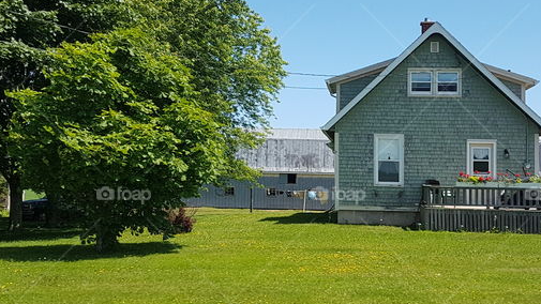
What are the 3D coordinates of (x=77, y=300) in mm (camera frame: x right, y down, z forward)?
(-3360, 2611, 10788)

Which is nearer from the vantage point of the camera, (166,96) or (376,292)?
(376,292)

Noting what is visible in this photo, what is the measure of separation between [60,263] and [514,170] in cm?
1768

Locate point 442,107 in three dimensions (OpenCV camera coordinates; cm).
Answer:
(724, -186, 2469)

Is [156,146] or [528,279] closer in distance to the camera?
[528,279]

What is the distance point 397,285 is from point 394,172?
44.9 ft

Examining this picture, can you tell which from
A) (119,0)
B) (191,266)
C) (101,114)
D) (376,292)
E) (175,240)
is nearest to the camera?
(376,292)

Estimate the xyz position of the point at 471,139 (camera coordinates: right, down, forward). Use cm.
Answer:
(839, -51, 2441)

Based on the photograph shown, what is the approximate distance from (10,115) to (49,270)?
1249cm

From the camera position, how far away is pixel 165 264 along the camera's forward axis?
14.9 m

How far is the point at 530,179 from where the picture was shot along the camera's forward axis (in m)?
22.5

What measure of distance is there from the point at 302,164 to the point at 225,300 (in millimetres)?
41879

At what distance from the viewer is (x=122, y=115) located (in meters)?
17.4

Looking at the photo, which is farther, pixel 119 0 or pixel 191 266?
pixel 119 0

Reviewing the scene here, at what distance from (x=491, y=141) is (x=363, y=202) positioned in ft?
19.2

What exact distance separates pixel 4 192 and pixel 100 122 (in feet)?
103

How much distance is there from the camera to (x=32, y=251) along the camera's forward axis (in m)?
18.8

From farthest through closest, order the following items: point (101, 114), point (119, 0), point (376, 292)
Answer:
1. point (119, 0)
2. point (101, 114)
3. point (376, 292)

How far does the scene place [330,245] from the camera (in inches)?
720

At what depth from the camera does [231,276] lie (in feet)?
42.2

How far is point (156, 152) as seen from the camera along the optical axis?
55.3 feet

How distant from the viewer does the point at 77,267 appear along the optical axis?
14.9 m

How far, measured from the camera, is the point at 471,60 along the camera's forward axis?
24219 mm
